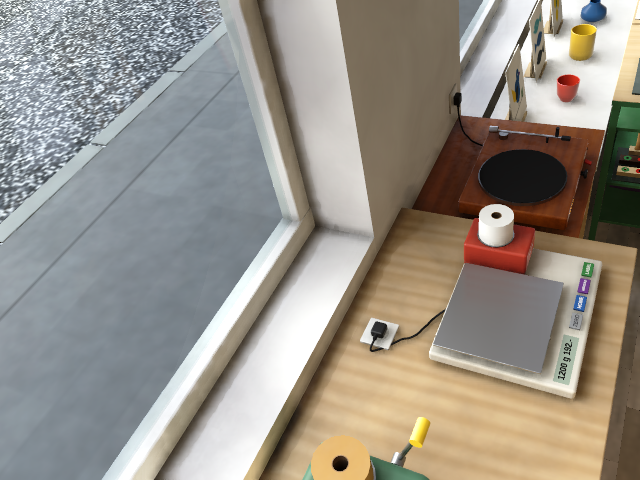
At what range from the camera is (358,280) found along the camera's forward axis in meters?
1.755

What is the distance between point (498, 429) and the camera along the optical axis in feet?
4.565

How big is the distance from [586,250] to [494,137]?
63.0 centimetres

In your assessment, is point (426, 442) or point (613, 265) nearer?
point (426, 442)

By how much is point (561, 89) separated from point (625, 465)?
1.608m

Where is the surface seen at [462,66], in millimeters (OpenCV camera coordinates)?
(726, -884, 3081)

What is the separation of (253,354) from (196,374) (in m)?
0.171

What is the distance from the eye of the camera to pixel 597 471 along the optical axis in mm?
1287

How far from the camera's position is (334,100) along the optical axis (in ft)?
4.931

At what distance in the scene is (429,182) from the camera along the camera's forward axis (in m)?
2.168

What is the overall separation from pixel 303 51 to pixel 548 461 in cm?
108.3

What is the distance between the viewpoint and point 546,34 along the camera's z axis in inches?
128.79

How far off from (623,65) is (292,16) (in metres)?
1.670

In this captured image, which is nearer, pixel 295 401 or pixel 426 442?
pixel 426 442

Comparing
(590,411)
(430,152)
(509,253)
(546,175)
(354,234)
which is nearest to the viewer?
(590,411)

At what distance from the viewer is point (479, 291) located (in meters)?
1.599

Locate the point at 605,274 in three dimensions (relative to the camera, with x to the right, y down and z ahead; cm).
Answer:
(77.8, 9.4, 164.7)

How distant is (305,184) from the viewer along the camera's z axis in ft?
5.814

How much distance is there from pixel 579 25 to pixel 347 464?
264.8 cm

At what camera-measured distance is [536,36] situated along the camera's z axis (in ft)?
9.460

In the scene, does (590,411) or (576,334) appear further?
(576,334)

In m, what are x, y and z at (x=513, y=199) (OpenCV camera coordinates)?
(0.615, -0.129, 1.922)

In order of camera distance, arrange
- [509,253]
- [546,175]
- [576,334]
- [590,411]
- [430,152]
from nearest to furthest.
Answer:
1. [590,411]
2. [576,334]
3. [509,253]
4. [546,175]
5. [430,152]
